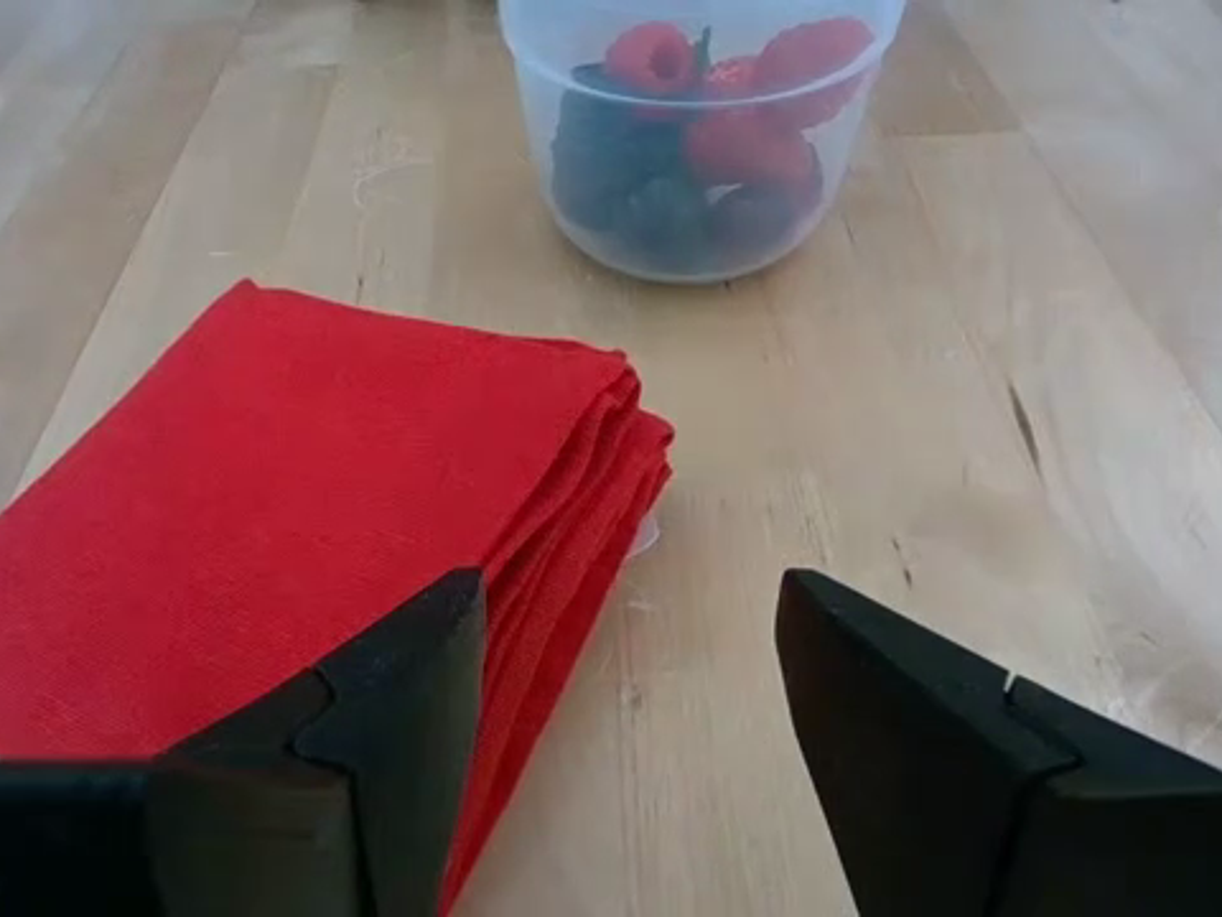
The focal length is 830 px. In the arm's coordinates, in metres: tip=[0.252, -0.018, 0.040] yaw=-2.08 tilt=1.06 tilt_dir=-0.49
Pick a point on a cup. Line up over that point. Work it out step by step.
Cup: pixel (703, 154)
Spot straight below the gripper: (633, 760)
Gap right in the image ≈ 0.022 m
Gap up in the image ≈ 0.117 m
Image right, in the arm's axes = (cos(yaw), sin(yaw)) = (cos(-2.08), sin(-2.08)) = (-0.487, -0.873)
Image up, in the arm's axes = (-sin(yaw), cos(yaw)) = (0.873, -0.487)
Move = gap right × image right + gap up × image up = 0.022 × (-0.487, -0.873) + 0.117 × (0.873, -0.487) = (0.091, -0.076) m
Target = tip + move = (0.252, -0.018) + (0.091, -0.076) = (0.343, -0.094) m
Distance to move = √(0.091² + (-0.076)²) = 0.119 m
Lined up before the move (within 0.02 m)? 0.119 ≥ 0.02, so no
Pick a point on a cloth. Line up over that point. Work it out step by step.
Cloth: pixel (273, 551)
Spot straight below the gripper: (633, 760)
Gap right in the image ≈ -0.061 m
Gap up in the image ≈ 0.025 m
Image right, in the arm's axes = (cos(yaw), sin(yaw)) = (cos(-2.08), sin(-2.08)) = (-0.487, -0.873)
Image up, in the arm's axes = (-sin(yaw), cos(yaw)) = (0.873, -0.487)
Move = gap right × image right + gap up × image up = -0.061 × (-0.487, -0.873) + 0.025 × (0.873, -0.487) = (0.052, 0.041) m
Target = tip + move = (0.252, -0.018) + (0.052, 0.041) = (0.304, 0.023) m
Distance to move = √(0.052² + 0.041²) = 0.066 m
Lined up before the move (within 0.02 m)? 0.066 ≥ 0.02, so no
